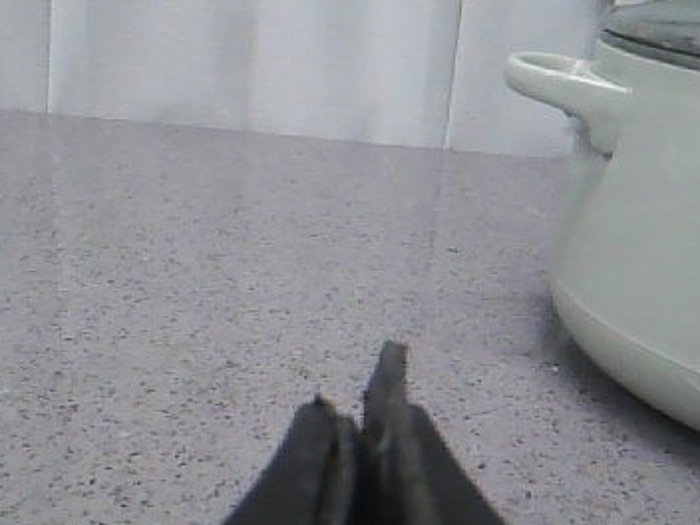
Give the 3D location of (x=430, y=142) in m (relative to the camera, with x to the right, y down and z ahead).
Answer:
(0.065, -0.097, 0.783)

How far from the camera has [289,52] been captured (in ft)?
2.500

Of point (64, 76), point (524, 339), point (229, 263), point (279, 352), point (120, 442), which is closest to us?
point (120, 442)

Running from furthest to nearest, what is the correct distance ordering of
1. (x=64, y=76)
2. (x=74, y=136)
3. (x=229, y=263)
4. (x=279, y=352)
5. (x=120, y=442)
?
1. (x=64, y=76)
2. (x=74, y=136)
3. (x=229, y=263)
4. (x=279, y=352)
5. (x=120, y=442)

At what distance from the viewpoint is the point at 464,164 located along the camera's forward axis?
74.1 cm

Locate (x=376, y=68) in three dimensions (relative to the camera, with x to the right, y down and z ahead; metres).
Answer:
(0.021, -0.152, 0.764)

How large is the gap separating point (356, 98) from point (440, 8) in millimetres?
95

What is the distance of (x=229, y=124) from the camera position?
78.3cm

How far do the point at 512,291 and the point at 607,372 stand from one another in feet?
0.401

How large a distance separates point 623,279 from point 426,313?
0.123m

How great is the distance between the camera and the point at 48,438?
1.047 feet

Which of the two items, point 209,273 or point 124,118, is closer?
point 209,273

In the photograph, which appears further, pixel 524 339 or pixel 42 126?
pixel 42 126

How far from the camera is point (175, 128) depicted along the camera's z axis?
769 mm

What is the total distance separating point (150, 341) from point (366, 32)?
426 mm

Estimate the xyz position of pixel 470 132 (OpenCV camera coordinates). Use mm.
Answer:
(97, -105, 778)

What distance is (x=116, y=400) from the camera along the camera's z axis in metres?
0.347

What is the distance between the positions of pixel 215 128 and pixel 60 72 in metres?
0.126

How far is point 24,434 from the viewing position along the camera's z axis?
0.321 m

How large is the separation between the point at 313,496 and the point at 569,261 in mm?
294

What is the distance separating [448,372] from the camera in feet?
1.273

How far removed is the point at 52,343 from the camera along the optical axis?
386 mm

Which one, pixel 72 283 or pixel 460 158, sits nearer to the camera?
pixel 72 283
